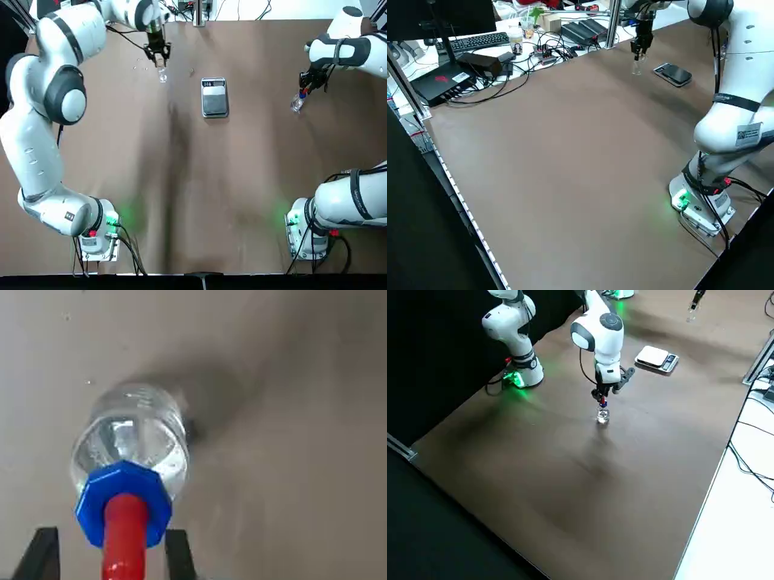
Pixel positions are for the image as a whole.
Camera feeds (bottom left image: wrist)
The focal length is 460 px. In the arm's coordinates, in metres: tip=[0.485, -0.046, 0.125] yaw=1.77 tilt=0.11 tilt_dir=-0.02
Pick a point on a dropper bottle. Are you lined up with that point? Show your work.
Dropper bottle: pixel (127, 465)
Where the gripper would land: (113, 550)
Error right in the picture ≈ 0.004 m
Error up in the picture ≈ 0.021 m
Picture right, in the arm's axes = (cos(yaw), sin(yaw)) = (cos(1.77), sin(1.77)) = (-0.198, 0.980)
Picture up, in the arm's axes = (-sin(yaw), cos(yaw)) = (-0.980, -0.198)
Move = error right × picture right + error up × picture up = 0.004 × (-0.198, 0.980) + 0.021 × (-0.980, -0.198) = (-0.021, 0.000) m
New position = tip + move = (0.485, -0.046) + (-0.021, 0.000) = (0.464, -0.046) m
Distance to move = √((-0.021)² + 0.000²) = 0.021 m
Lined up (within 0.02 m)? 0.021 ≥ 0.02, so no
